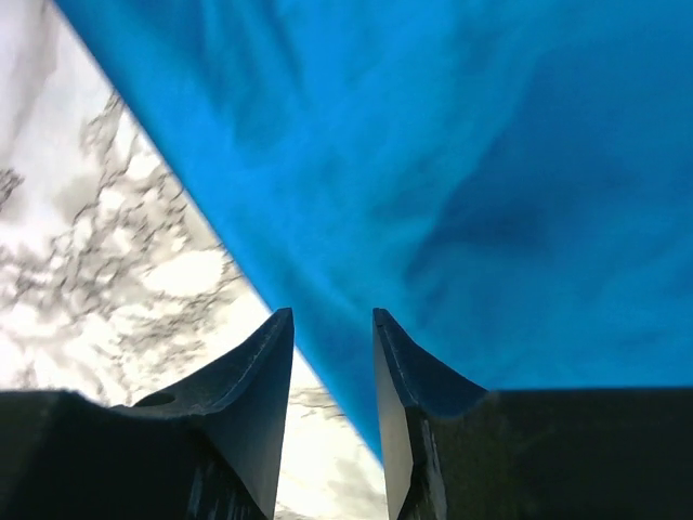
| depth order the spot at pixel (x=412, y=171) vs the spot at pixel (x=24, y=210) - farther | The spot at pixel (x=24, y=210) |
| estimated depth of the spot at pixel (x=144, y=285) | 271mm |
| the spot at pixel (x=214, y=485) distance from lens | 64mm |
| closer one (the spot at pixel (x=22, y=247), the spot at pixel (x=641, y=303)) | The spot at pixel (x=641, y=303) |
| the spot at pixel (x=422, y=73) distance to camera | 149mm |
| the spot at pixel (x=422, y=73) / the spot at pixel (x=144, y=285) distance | 215mm |
